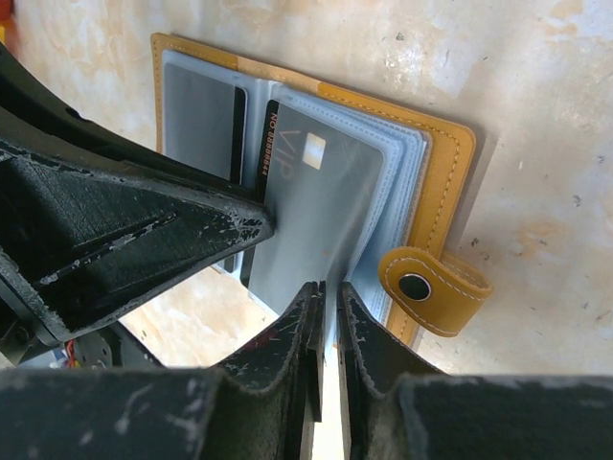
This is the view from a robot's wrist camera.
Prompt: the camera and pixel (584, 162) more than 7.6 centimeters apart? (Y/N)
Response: Y

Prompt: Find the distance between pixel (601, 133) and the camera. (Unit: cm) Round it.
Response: 10 centimeters

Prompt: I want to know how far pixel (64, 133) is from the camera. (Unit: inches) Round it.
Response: 6 inches

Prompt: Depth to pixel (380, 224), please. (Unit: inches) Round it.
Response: 5 inches

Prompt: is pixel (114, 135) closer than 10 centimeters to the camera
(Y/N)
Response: N

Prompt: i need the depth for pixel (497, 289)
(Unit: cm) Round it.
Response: 13 centimeters

